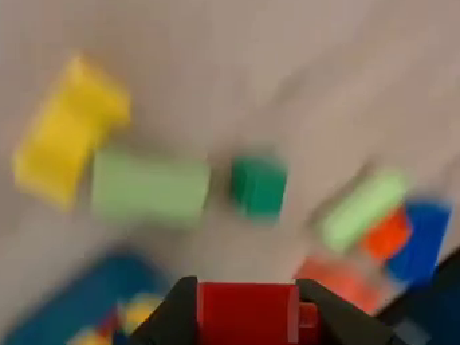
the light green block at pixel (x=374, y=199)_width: 26 millimeters
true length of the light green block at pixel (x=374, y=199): 66 millimeters
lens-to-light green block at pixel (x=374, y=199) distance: 287 millimeters
